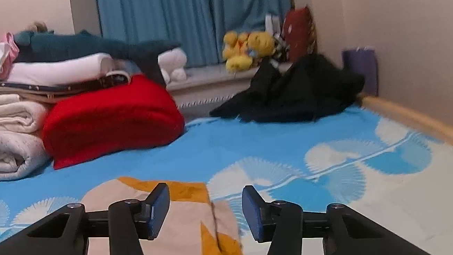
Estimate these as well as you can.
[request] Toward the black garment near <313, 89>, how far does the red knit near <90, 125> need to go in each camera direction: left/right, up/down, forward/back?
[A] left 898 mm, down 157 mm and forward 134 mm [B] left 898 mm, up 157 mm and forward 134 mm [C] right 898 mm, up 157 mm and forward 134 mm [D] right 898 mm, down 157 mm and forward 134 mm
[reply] [C]
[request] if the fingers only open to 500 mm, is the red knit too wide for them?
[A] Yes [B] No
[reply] [B]
